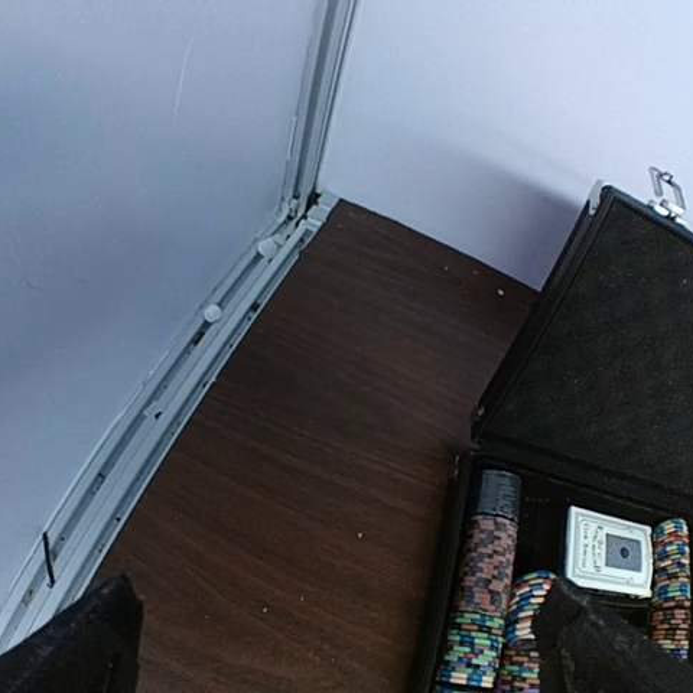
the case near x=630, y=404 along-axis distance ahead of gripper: 21 cm.
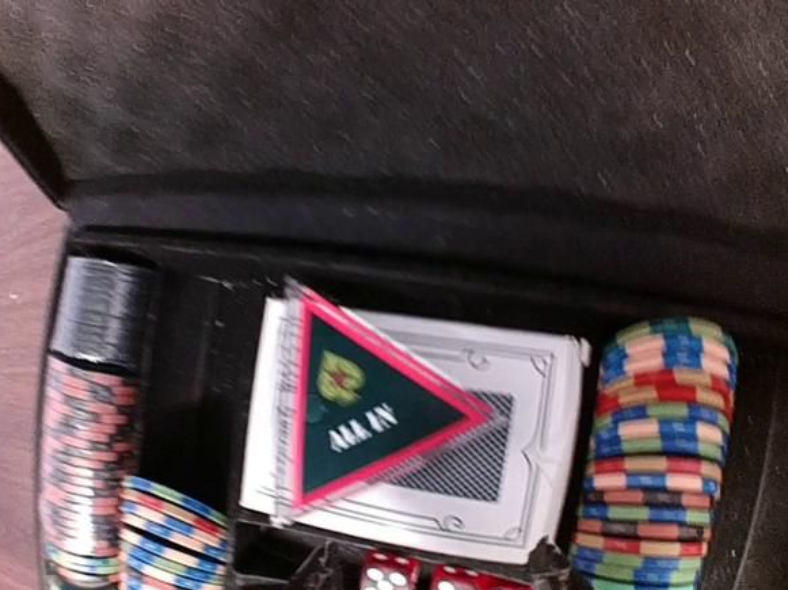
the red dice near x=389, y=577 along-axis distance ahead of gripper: 2 cm.
